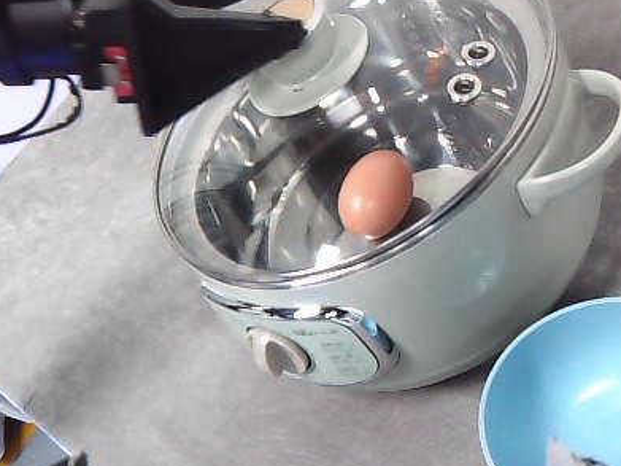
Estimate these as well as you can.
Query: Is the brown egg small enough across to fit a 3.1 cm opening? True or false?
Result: False
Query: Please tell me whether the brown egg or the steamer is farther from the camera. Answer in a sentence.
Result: The brown egg is the farther one.
